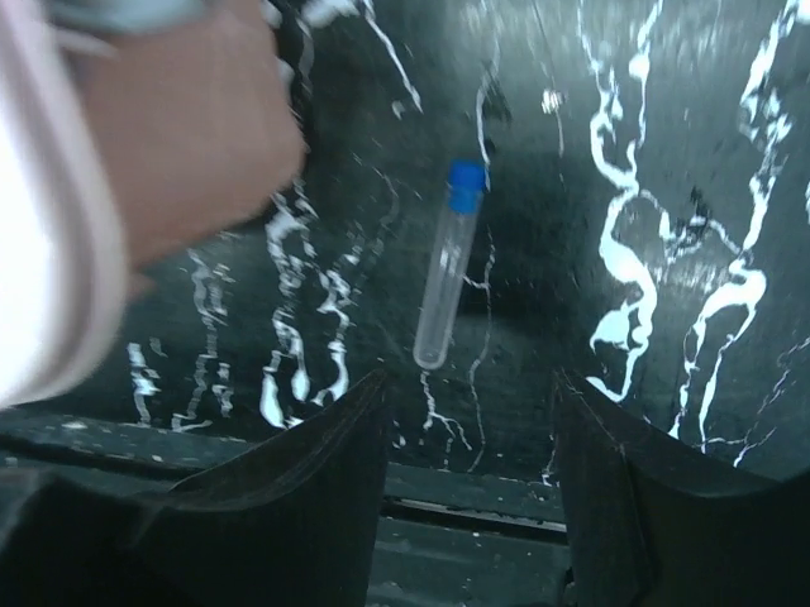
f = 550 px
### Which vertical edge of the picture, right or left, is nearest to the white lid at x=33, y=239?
Left.

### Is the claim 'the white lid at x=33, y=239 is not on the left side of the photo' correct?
No.

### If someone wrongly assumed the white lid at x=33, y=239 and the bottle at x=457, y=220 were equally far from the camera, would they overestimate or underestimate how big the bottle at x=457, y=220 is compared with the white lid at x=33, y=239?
Underestimate.

